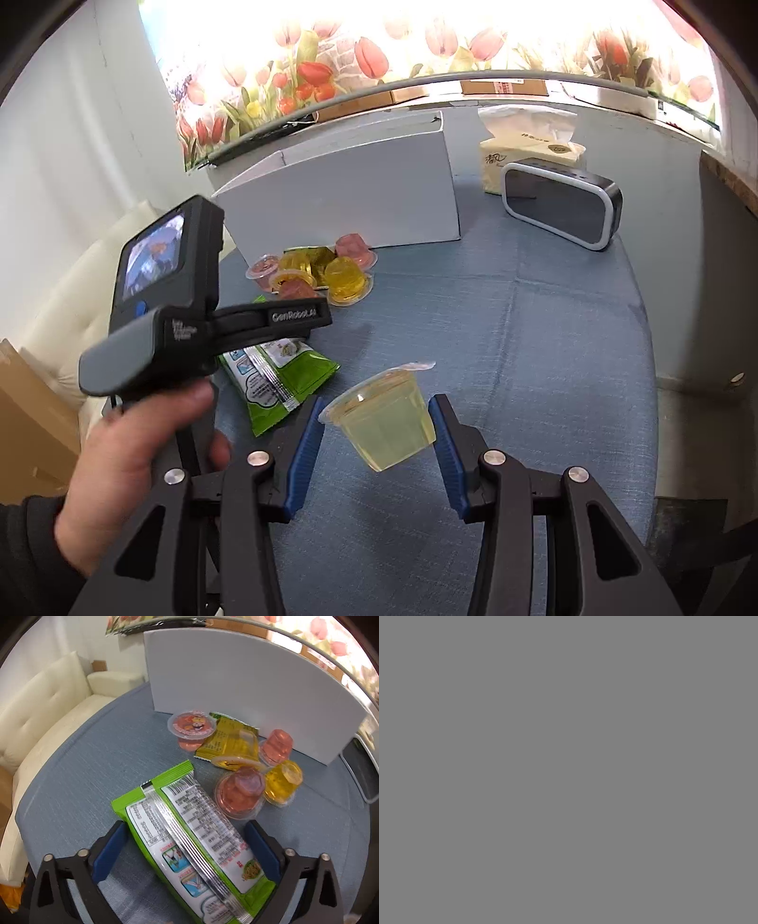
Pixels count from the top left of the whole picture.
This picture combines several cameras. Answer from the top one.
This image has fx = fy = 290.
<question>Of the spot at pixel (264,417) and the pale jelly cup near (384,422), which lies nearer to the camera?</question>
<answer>the pale jelly cup near (384,422)</answer>
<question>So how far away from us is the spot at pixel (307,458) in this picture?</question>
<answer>8.4 centimetres</answer>
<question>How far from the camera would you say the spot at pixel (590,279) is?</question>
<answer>20.5 centimetres</answer>
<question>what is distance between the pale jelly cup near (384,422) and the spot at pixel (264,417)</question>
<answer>12.2 centimetres</answer>
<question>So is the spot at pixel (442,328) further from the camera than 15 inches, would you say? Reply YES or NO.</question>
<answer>NO</answer>
